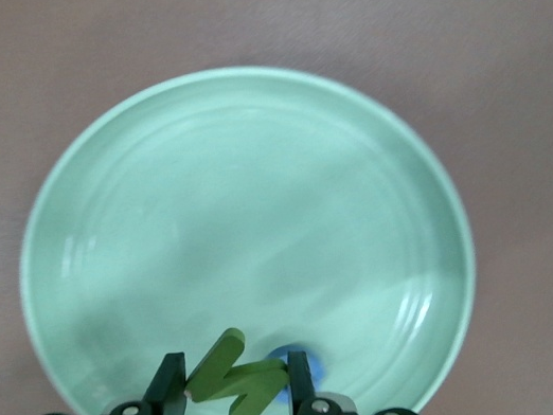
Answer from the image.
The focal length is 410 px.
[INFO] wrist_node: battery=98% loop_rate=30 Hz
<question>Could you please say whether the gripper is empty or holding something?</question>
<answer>The gripper is holding a green piece between its two fingers.</answer>
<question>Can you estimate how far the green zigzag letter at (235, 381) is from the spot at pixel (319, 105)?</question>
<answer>11 centimetres</answer>
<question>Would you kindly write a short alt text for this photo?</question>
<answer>A robot gripper holds a green zigzag piece over a pale green round plate, with something blue partly hidden behind the gripper.</answer>
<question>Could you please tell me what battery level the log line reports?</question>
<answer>98%</answer>
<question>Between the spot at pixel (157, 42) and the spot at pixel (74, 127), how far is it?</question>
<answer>5 centimetres</answer>
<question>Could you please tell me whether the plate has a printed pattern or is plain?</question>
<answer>The plate is plain, with no printed pattern.</answer>
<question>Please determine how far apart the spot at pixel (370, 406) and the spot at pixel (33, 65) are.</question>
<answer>23 centimetres</answer>
